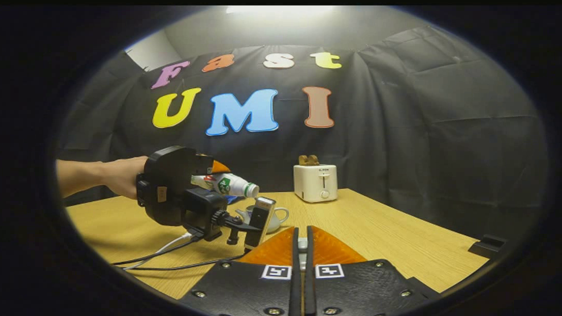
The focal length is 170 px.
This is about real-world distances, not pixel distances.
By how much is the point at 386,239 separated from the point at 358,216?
156 mm

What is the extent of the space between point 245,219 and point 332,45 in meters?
1.39

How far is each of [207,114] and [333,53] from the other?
0.97 metres

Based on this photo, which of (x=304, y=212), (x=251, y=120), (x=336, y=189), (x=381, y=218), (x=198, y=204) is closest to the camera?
(x=198, y=204)

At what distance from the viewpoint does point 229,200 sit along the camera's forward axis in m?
0.60

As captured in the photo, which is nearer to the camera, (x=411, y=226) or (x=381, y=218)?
(x=411, y=226)

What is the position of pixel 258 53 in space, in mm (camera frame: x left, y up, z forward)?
(173, 847, 954)

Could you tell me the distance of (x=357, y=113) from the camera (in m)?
0.79

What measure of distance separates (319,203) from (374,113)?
597mm

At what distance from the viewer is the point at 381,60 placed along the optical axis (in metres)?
0.68

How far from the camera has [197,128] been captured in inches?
32.00

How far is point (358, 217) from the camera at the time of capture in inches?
14.57

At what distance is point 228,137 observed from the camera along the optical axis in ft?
2.64

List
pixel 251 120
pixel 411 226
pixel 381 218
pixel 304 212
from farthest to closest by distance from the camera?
1. pixel 251 120
2. pixel 304 212
3. pixel 381 218
4. pixel 411 226

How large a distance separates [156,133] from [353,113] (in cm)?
115.0

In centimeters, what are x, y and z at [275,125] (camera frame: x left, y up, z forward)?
(2.7, 18.4, 80.1)

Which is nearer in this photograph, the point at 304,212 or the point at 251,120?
the point at 304,212

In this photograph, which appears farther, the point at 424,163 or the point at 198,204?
the point at 424,163

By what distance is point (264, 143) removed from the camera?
2.623ft

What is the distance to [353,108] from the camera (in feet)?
2.64

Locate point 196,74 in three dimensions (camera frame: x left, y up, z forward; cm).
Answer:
(59.6, 66.3, 89.9)

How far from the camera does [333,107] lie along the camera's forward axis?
81.8cm

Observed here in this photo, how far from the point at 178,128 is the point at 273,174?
625mm
